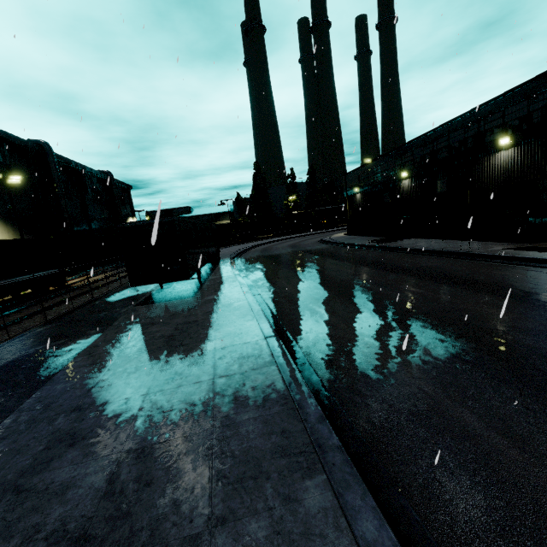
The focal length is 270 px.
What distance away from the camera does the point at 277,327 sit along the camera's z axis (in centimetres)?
805

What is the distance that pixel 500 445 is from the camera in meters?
3.38

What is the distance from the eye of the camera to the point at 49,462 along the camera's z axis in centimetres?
376

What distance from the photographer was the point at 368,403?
175 inches

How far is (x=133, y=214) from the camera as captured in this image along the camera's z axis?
6134cm

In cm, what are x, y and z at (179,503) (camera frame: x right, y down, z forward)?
(-100, 246, 292)

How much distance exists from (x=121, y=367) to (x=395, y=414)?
5.86m

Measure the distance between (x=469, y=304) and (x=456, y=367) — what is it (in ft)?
12.5

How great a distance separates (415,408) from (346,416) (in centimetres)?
109

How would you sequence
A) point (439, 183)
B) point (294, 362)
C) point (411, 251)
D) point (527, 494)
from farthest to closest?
point (439, 183), point (411, 251), point (294, 362), point (527, 494)

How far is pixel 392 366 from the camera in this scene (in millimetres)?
5402

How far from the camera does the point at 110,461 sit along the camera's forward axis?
363cm

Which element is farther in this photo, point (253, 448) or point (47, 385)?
point (47, 385)

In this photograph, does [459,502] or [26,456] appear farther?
[26,456]

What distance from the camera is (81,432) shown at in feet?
14.1

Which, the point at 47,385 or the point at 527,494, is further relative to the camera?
the point at 47,385

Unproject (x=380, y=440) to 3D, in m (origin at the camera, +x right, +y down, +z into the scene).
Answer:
(1.45, 2.26, 3.70)

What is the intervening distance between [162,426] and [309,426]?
7.34ft

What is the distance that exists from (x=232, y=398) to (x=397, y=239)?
22225 millimetres

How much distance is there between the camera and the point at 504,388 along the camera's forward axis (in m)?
4.36

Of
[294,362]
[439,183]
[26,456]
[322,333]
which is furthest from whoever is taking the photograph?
[439,183]

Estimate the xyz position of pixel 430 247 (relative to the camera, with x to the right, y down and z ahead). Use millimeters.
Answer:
(10080, -1675, 17578)

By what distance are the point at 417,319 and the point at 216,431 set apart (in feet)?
19.7
